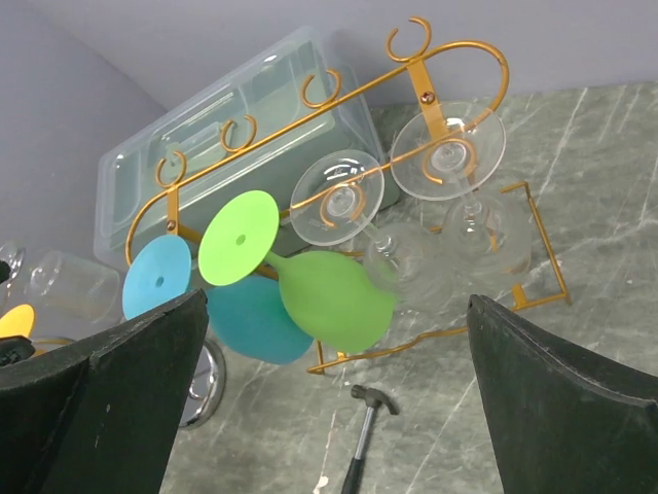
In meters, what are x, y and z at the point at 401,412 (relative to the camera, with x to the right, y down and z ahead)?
(0.092, 0.209, 0.561)

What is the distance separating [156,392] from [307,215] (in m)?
0.20

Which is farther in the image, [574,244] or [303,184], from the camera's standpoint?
[574,244]

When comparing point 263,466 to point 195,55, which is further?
point 195,55

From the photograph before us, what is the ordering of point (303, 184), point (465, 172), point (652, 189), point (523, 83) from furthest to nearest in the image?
1. point (523, 83)
2. point (652, 189)
3. point (303, 184)
4. point (465, 172)

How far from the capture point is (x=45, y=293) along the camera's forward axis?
496 millimetres

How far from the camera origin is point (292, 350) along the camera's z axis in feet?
1.46

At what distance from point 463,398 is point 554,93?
17.14 inches

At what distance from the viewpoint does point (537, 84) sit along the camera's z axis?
0.61 m

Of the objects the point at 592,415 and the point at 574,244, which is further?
the point at 574,244

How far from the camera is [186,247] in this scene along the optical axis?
26.4cm

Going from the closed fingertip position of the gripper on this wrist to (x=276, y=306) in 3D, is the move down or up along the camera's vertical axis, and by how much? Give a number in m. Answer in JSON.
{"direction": "down", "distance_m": 0.036}

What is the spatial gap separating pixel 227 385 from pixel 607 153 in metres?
0.63

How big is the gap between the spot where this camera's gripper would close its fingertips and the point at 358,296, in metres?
0.23

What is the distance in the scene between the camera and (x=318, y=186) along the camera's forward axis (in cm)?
30.3

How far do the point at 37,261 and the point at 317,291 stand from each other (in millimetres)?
343

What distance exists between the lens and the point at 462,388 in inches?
21.06

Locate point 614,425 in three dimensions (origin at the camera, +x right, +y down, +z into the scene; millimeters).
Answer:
(42, 26, 63)

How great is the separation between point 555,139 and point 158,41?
65.4 cm

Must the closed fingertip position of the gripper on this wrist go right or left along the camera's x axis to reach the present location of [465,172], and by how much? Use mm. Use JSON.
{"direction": "right", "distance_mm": 77}

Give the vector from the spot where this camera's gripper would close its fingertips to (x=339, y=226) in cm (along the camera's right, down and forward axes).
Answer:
(0.5, -3.1, 13.3)

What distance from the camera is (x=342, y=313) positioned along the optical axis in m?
0.38

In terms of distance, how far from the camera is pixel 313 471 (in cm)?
59.2

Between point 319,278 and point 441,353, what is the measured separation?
270 mm

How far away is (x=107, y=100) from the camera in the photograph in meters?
0.87

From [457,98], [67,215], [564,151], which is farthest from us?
[67,215]

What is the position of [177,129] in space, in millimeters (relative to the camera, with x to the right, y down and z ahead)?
(-214, -167, 641)
